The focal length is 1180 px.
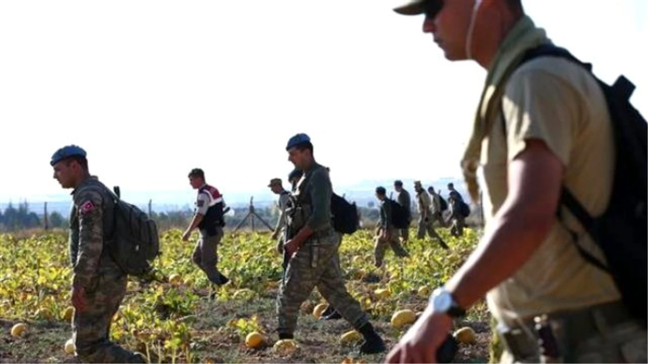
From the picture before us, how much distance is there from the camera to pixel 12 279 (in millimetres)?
14312

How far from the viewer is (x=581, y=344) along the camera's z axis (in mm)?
2834

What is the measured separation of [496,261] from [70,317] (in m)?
10.2

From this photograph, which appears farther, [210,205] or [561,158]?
[210,205]

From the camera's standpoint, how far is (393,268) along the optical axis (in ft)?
52.6

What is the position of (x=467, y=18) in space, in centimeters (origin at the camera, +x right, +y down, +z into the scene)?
(36, -41, 292)

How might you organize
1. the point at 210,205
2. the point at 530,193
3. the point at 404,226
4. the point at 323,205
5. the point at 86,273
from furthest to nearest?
the point at 404,226
the point at 210,205
the point at 323,205
the point at 86,273
the point at 530,193

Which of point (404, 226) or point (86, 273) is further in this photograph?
point (404, 226)

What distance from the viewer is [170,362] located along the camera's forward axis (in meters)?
9.12

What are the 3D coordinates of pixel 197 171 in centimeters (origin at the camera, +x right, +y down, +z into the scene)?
(-163, -13, 1523)

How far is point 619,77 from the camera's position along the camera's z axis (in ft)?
9.56

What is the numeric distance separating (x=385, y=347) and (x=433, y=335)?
7.27 meters

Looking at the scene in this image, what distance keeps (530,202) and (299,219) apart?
279 inches

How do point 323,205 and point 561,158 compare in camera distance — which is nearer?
point 561,158

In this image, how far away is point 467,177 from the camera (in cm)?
307

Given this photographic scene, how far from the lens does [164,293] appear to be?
11.9m

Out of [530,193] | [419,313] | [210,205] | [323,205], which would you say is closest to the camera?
[530,193]

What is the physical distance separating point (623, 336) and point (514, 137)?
1.89 ft

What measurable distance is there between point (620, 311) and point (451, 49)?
30.3 inches

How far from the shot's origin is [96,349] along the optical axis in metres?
7.76

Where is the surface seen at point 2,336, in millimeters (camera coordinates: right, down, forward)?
(-3031, 1463, 11109)

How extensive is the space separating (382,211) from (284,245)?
10941 mm

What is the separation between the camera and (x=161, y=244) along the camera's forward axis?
25.0 m
